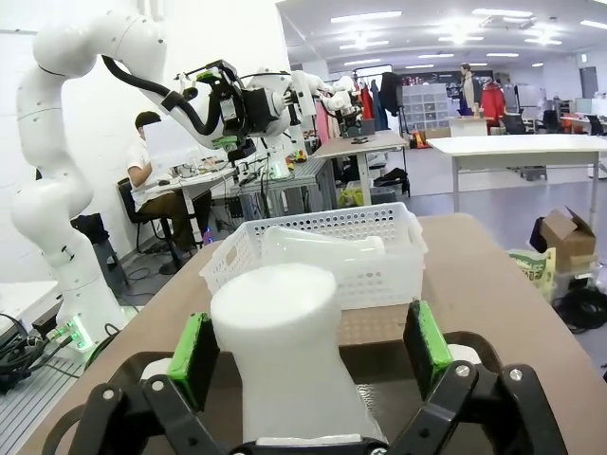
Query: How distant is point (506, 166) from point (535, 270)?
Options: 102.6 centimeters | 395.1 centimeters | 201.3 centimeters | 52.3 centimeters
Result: 52.3 centimeters
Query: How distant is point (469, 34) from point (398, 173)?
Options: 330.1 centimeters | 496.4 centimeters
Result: 330.1 centimeters
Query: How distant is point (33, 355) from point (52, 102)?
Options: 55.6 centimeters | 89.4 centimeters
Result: 55.6 centimeters
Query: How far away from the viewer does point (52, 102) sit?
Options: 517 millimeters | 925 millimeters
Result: 517 millimeters
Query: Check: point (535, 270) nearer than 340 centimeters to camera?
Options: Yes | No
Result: Yes
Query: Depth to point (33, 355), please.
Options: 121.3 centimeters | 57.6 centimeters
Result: 57.6 centimeters
